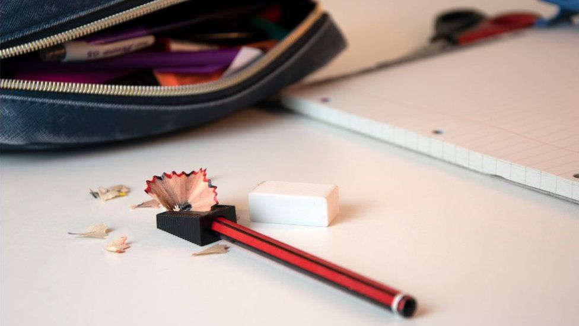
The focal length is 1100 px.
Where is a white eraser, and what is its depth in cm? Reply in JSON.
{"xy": [294, 203], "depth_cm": 45.8}
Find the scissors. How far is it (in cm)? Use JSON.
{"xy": [465, 31], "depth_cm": 72.4}
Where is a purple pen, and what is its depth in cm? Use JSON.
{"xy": [137, 60], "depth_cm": 57.7}
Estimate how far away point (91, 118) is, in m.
0.543
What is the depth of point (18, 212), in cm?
49.7
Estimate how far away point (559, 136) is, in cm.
50.4
